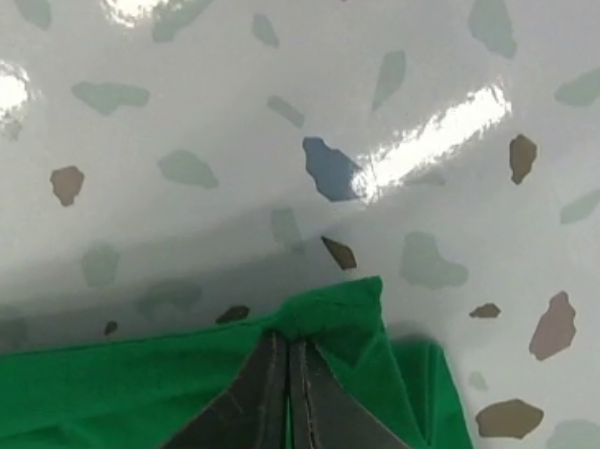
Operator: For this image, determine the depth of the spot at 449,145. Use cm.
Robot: Approximately 17.0 cm.
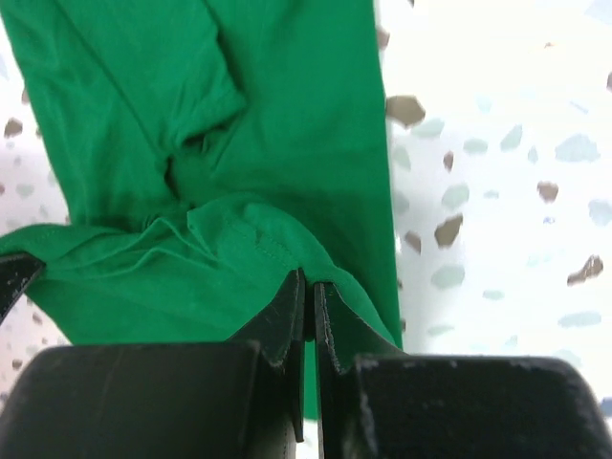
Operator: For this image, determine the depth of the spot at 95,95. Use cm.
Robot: Approximately 22.9 cm.
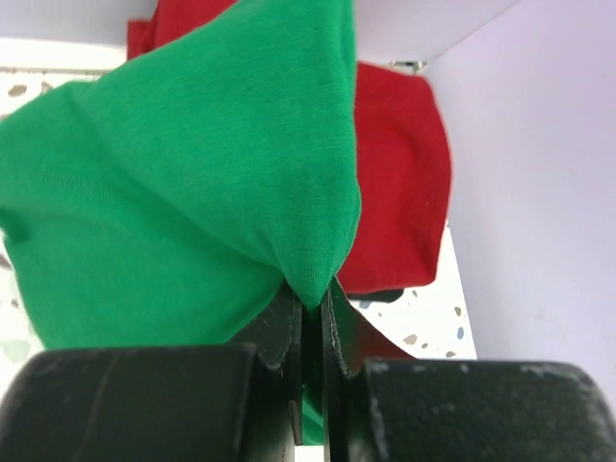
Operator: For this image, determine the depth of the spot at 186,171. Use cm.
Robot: Approximately 13.7 cm.
